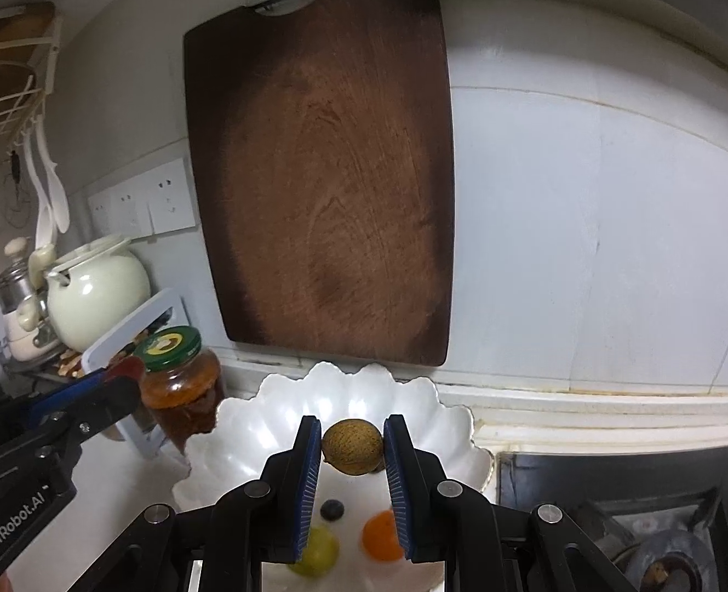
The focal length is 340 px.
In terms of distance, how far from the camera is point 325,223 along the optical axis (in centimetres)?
30.6

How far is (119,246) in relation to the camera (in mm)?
334

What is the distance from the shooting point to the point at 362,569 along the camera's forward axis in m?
0.210

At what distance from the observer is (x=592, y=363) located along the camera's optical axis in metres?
0.316

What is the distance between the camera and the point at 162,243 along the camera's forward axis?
40.8 cm

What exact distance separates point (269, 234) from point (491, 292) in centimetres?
22.7

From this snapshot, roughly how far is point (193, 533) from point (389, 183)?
272 millimetres

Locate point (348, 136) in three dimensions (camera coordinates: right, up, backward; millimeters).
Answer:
(-12, 137, -267)

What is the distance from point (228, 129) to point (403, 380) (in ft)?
1.103

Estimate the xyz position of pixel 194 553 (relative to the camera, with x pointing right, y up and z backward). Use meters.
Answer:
(-0.040, -0.060, -0.055)

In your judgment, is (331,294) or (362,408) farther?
(362,408)

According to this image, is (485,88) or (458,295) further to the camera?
(458,295)

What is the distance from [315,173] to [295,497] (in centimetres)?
27.0

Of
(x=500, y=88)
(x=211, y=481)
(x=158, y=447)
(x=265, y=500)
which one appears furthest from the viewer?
(x=158, y=447)

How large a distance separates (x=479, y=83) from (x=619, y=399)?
37.5cm

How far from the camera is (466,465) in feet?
0.875

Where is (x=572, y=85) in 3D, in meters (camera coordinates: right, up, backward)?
(0.184, 0.192, -0.214)

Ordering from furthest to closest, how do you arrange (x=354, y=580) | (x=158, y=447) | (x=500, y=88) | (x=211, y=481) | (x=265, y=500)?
(x=158, y=447)
(x=211, y=481)
(x=500, y=88)
(x=354, y=580)
(x=265, y=500)

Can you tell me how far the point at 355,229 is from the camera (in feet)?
0.987

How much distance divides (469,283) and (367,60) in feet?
0.749

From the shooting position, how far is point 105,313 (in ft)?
1.054

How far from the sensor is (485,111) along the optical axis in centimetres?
25.2

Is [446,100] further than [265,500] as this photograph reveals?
Yes
